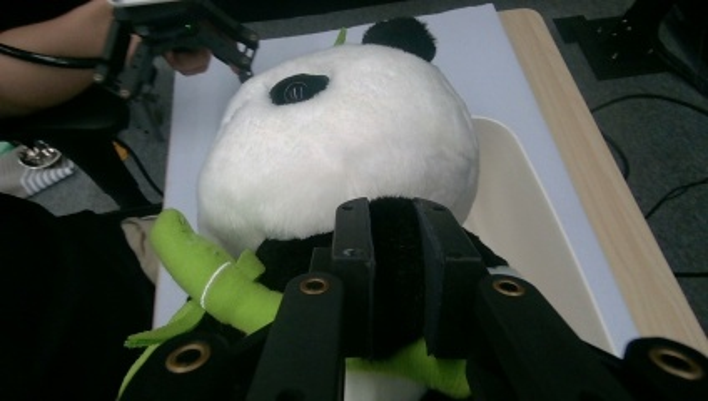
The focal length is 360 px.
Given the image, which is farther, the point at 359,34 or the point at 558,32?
the point at 558,32

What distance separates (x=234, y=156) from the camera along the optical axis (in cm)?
10.9

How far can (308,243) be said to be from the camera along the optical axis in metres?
0.101

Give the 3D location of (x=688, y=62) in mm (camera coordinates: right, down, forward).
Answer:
(1304, -536, 1406)

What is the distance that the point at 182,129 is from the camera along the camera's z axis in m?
0.502

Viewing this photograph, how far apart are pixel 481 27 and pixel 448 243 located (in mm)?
582

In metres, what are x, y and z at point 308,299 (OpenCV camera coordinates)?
(-0.008, 0.018, 0.064)

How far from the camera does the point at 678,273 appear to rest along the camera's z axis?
109.9 centimetres

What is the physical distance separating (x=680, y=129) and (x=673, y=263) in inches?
20.73

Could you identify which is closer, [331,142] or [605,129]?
[331,142]

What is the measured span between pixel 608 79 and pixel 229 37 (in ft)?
5.144

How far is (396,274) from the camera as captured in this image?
8.7 centimetres

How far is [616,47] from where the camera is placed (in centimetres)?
141.8

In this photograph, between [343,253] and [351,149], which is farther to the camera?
[351,149]

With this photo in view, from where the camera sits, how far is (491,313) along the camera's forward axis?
0.205ft

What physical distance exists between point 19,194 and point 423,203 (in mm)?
1561

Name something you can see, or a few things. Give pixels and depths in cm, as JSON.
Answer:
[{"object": "bamboo stalk", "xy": [209, 279], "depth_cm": 8.9}]

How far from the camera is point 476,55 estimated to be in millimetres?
536
